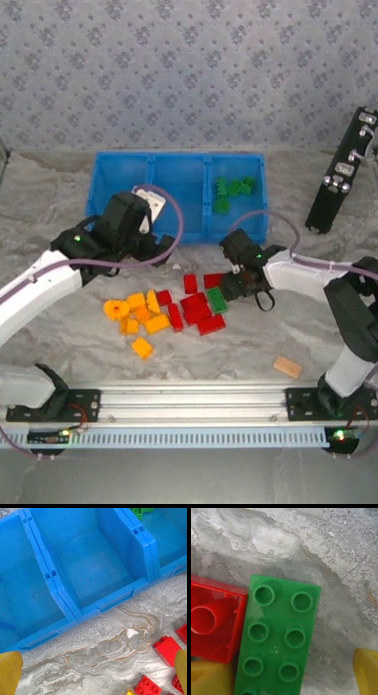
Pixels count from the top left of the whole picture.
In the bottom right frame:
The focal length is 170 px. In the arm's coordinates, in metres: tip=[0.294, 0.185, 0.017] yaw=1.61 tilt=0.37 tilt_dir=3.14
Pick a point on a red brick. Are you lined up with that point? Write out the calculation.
Red brick: at (196, 620)
Going straight down, the gripper lands at: (297, 657)
Error right in the image: about -0.045 m
Error up in the image: about 0.026 m
Image right, in the arm's axes = (cos(yaw), sin(yaw)) = (cos(1.61), sin(1.61)) = (-0.039, 0.999)
Image up, in the arm's axes = (-sin(yaw), cos(yaw)) = (-0.999, -0.039)
Move = error right * image right + error up * image up = -0.045 * (-0.039, 0.999) + 0.026 * (-0.999, -0.039) = (-0.024, -0.046) m
Target = tip + move = (0.294, 0.185) + (-0.024, -0.046) = (0.270, 0.139) m
Distance to move = sqrt((-0.024)^2 + (-0.046)^2) = 0.052 m
Lined up (within 0.02 m)? 0.052 >= 0.02, so no
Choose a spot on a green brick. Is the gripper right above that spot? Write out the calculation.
Green brick: at (278, 636)
Going straight down, the gripper lands at: (297, 657)
Error right in the image: about -0.008 m
Error up in the image: about 0.017 m
Image right, in the arm's axes = (cos(yaw), sin(yaw)) = (cos(1.61), sin(1.61)) = (-0.039, 0.999)
Image up, in the arm's axes = (-sin(yaw), cos(yaw)) = (-0.999, -0.039)
Move = error right * image right + error up * image up = -0.008 * (-0.039, 0.999) + 0.017 * (-0.999, -0.039) = (-0.017, -0.009) m
Target = tip + move = (0.294, 0.185) + (-0.017, -0.009) = (0.277, 0.176) m
Distance to move = sqrt((-0.017)^2 + (-0.009)^2) = 0.019 m
Lined up (within 0.02 m)? 0.019 < 0.02, so yes
